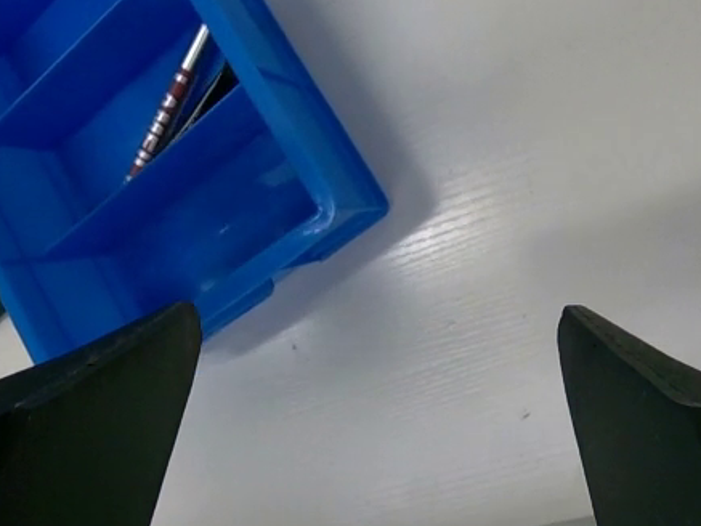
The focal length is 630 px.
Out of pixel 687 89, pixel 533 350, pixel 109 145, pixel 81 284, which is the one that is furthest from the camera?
pixel 109 145

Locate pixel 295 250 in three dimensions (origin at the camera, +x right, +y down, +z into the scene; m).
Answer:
(-0.024, -0.006, 0.286)

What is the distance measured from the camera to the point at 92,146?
1.397 ft

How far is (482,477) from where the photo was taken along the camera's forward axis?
34.6 cm

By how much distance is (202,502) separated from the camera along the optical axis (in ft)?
1.39

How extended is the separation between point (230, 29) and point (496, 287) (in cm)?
18.5

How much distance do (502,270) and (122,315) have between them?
0.783ft

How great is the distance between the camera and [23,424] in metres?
0.09

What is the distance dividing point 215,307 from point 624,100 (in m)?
0.22

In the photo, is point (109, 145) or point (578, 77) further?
point (109, 145)

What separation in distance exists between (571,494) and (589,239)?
0.444ft

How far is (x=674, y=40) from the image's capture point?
0.29 metres

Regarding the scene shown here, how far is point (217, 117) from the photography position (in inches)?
13.06

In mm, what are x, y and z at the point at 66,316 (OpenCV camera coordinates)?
(-162, 30, 374)

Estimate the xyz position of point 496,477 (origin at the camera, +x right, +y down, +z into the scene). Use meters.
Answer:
(0.080, 0.117, 0.343)

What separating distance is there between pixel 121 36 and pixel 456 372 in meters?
0.27

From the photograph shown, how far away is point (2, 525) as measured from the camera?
86 mm

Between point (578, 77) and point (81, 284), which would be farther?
point (81, 284)

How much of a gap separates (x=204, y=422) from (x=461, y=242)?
0.677 ft

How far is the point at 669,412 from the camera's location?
0.08 m

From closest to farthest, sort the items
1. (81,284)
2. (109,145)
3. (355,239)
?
(355,239) < (81,284) < (109,145)

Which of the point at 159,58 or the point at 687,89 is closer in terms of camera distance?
the point at 687,89

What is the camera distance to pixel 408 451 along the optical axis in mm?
363
